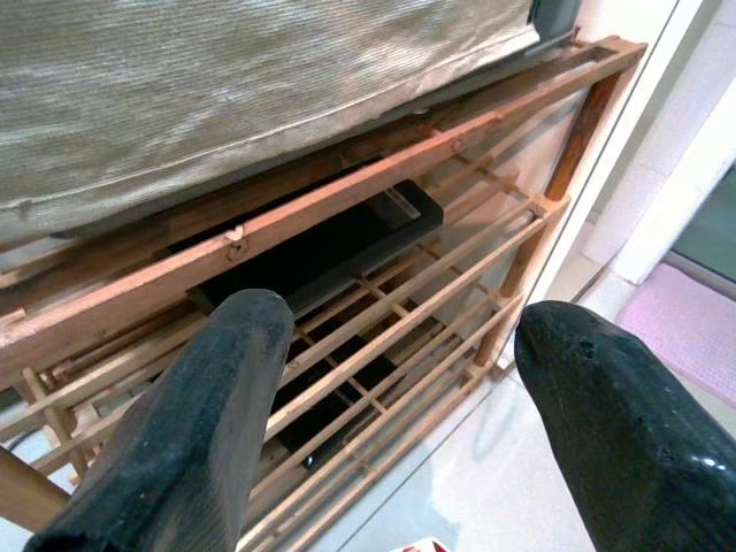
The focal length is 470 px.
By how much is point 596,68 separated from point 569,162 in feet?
0.536

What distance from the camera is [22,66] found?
0.445 feet

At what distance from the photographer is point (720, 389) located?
35.50 inches

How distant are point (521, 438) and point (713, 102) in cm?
70.4

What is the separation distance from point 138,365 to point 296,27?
1.116 ft

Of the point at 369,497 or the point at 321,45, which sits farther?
the point at 369,497

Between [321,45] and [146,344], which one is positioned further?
[146,344]

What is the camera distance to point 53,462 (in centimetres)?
31.9

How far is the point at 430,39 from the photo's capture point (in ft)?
0.809

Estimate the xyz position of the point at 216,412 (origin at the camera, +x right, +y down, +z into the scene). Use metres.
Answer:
(-0.020, 0.018, 0.060)

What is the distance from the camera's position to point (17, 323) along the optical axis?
0.170 metres

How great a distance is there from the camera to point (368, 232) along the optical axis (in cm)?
46.1

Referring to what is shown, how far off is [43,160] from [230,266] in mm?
87

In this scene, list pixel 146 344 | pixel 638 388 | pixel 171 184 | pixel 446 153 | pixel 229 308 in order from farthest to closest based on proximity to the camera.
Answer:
pixel 146 344
pixel 446 153
pixel 171 184
pixel 229 308
pixel 638 388

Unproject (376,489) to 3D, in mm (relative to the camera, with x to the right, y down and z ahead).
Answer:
(13, 361, 772)

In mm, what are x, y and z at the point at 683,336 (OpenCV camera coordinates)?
(685, 133, 992)

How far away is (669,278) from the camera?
111.5 centimetres

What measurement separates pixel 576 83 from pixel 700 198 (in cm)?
73.8

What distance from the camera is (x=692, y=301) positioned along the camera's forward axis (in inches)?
41.93

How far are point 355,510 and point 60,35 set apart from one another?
768 millimetres

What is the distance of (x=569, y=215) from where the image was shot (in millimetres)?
601

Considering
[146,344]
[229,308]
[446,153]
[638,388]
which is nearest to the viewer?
[638,388]

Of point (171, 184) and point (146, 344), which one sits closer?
point (171, 184)
